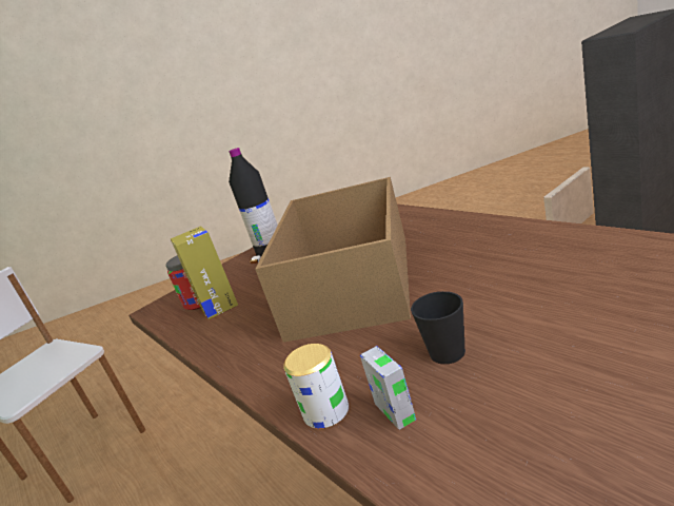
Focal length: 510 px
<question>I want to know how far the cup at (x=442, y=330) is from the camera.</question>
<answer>0.79 metres or so.</answer>
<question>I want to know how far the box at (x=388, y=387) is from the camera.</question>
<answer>0.70 metres or so.</answer>
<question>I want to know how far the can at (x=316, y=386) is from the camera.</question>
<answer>0.74 metres or so.</answer>
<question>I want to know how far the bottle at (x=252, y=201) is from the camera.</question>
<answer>1.39 metres or so.</answer>
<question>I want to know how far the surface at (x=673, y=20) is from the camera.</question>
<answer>1.79 metres or so.</answer>
